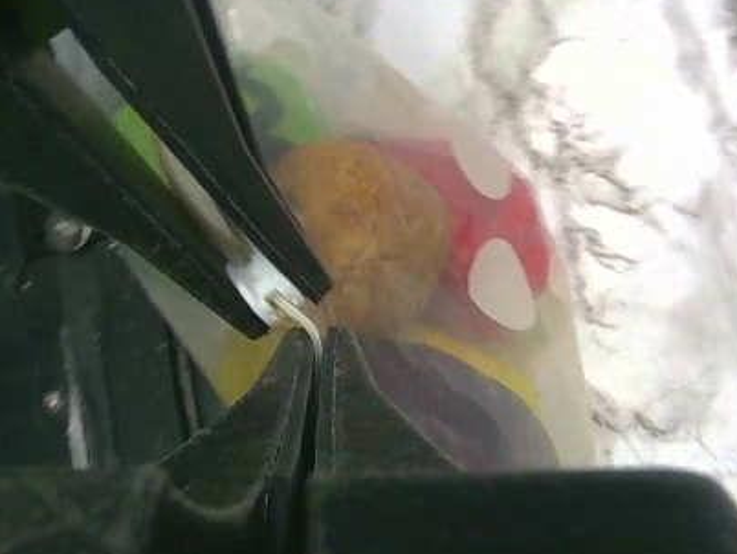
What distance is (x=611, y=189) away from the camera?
348 millimetres

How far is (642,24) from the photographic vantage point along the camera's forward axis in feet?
1.151

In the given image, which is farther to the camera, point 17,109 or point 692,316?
point 692,316

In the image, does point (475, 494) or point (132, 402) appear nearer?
point (475, 494)

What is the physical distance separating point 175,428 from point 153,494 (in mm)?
374

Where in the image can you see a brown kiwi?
(360, 226)

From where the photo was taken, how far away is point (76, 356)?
41.3cm

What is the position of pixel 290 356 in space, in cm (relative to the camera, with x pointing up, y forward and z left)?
(-1.4, 12.4, 1.3)

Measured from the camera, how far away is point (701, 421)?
32.8cm

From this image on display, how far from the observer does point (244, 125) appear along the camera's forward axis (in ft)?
0.425

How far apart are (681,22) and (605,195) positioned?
9.2cm

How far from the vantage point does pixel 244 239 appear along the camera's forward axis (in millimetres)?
134

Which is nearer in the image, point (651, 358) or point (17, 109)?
point (17, 109)

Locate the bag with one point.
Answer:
(571, 409)

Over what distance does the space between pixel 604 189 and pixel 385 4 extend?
15.4 centimetres

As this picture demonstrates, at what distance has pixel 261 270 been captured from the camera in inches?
5.43

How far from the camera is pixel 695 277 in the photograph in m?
0.334

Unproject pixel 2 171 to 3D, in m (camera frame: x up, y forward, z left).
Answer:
(0.015, 0.103, 0.054)

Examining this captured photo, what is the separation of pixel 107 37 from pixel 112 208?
28 mm
